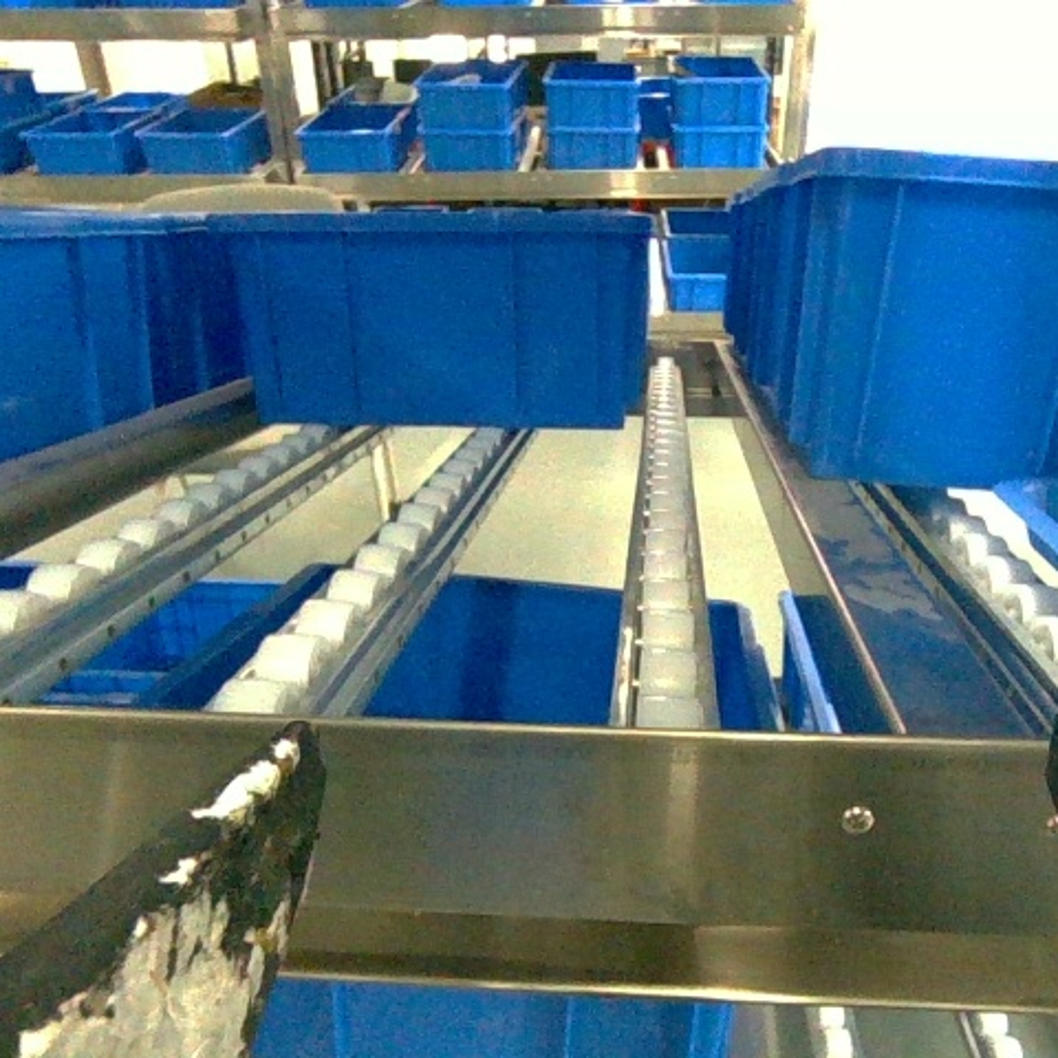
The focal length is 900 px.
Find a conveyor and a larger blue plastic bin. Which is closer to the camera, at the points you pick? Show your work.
Conveyor: at (880, 871), depth ≈ 25.7 cm
Larger blue plastic bin: at (499, 318), depth ≈ 69.6 cm
Depths: 25.7 < 69.6
Closer: conveyor
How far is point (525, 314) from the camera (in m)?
0.695
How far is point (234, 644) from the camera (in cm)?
74.5
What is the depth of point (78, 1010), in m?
0.062
